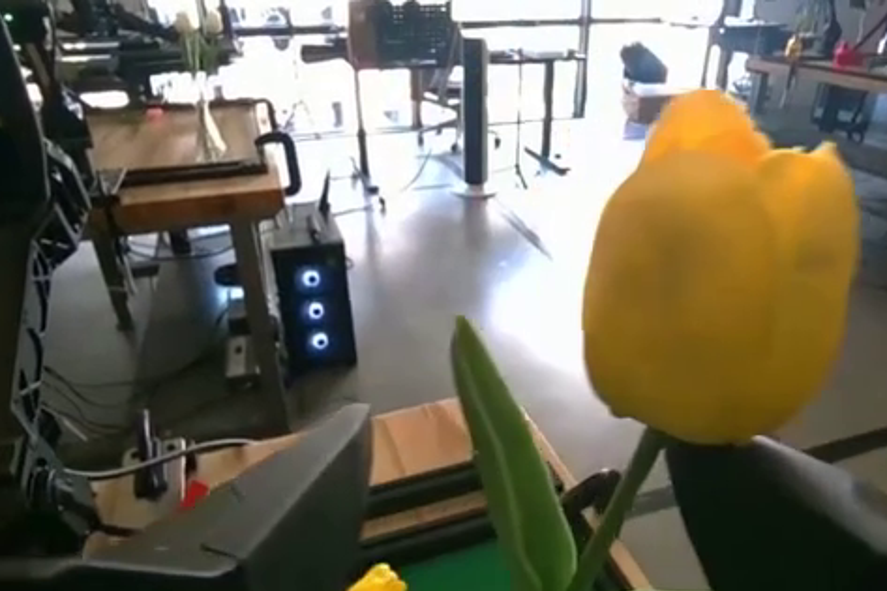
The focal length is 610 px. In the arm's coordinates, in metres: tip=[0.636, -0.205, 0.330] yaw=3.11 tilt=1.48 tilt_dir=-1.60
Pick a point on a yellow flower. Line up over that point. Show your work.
Yellow flower: at (728, 231)
Going straight down, the gripper lands at: (529, 518)
Offset right in the image ≈ 0.020 m
Offset up in the image ≈ -0.015 m (measured parallel to the ground, though from here the point appears above the landing spot)
Image right, in the arm's axes = (cos(yaw), sin(yaw)) = (cos(3.11), sin(3.11)) = (-1.000, 0.032)
Image up, in the arm's axes = (-sin(yaw), cos(yaw)) = (-0.032, -1.000)
Move = offset right * image right + offset up * image up = 0.020 * (-1.000, 0.032) + (-0.015) * (-0.032, -1.000) = (-0.020, 0.016) m
Goal = tip + move = (0.636, -0.205) + (-0.020, 0.016) = (0.616, -0.189) m
Distance to move = sqrt((-0.020)^2 + 0.016^2) = 0.026 m
Lined up already (within 0.02 m)? 0.026 >= 0.02, so no
